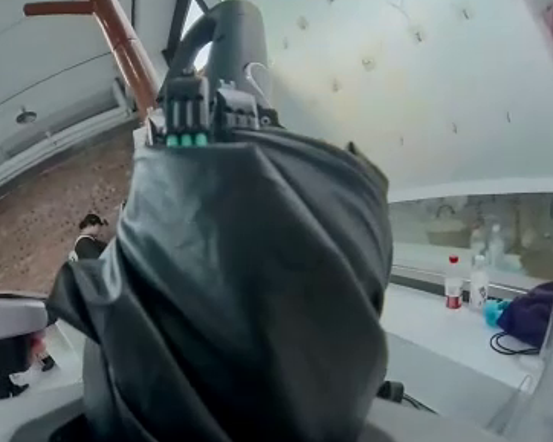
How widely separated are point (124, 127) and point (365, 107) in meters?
2.96

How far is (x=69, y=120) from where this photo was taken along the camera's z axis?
6.768 ft

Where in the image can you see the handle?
(229, 42)

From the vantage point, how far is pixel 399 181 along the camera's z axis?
96.2 centimetres

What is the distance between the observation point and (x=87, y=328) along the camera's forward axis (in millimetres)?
48

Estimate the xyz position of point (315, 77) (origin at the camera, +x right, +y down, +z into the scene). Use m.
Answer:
(0.206, -0.661, 1.058)

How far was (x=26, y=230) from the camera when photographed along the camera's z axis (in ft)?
5.94

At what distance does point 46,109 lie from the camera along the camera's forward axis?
66.30 inches

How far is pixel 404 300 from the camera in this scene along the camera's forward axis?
3.116 feet

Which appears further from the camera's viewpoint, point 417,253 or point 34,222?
point 34,222

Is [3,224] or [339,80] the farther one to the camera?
[3,224]

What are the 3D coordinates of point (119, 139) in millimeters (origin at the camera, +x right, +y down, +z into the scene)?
(-1960, -1168, 2566)

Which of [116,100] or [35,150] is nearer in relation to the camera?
[35,150]

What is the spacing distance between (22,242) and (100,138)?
5.678 ft

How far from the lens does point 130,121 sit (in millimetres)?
2657

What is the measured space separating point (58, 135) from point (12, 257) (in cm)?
169.9

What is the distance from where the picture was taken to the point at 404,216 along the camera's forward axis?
1.07 m

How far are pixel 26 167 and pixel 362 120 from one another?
3.43 metres
